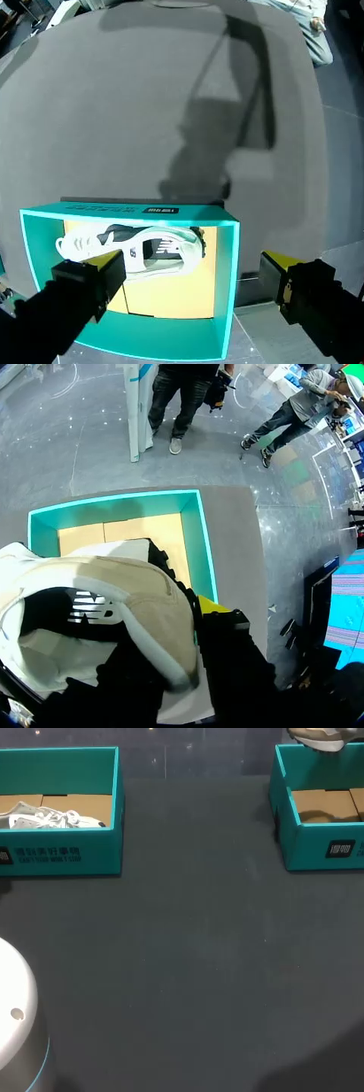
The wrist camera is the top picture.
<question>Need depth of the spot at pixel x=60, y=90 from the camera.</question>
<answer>379 millimetres</answer>
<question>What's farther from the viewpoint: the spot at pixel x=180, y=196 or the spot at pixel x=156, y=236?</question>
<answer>The spot at pixel x=180, y=196</answer>
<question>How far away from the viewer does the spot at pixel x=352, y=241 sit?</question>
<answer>1100 millimetres</answer>
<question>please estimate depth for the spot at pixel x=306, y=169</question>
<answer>362 millimetres</answer>
